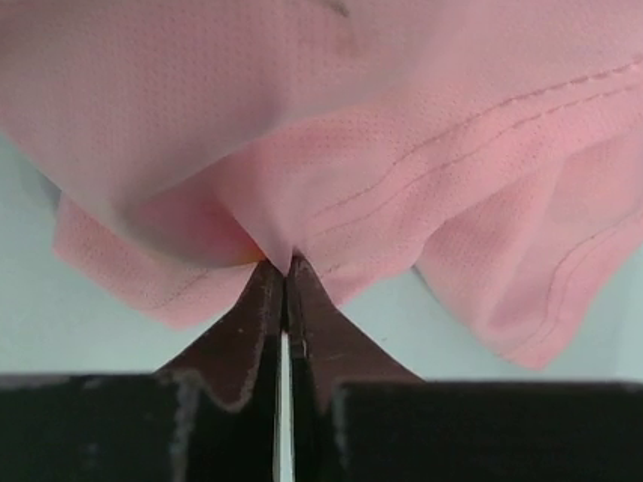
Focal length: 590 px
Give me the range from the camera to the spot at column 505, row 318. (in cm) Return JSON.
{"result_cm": 19.1}

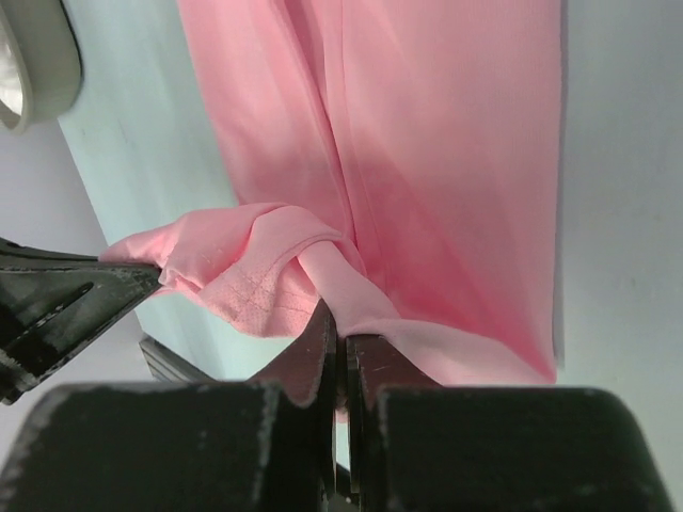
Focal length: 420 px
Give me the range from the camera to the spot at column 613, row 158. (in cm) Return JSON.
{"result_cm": 13.9}

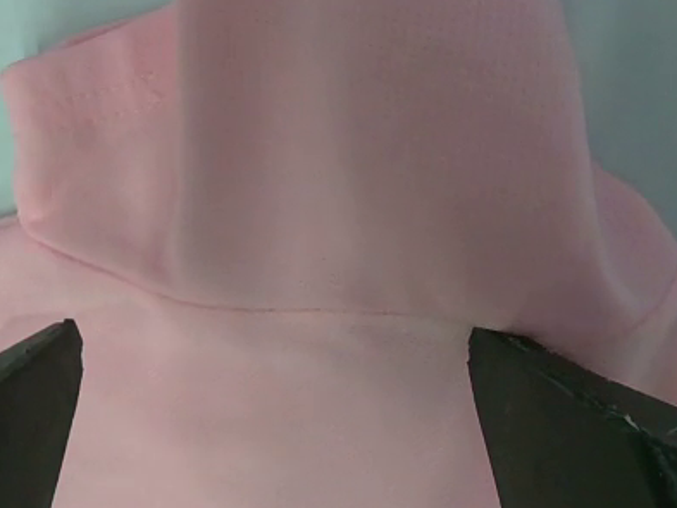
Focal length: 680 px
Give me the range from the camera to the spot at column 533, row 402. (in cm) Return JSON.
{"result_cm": 11.5}

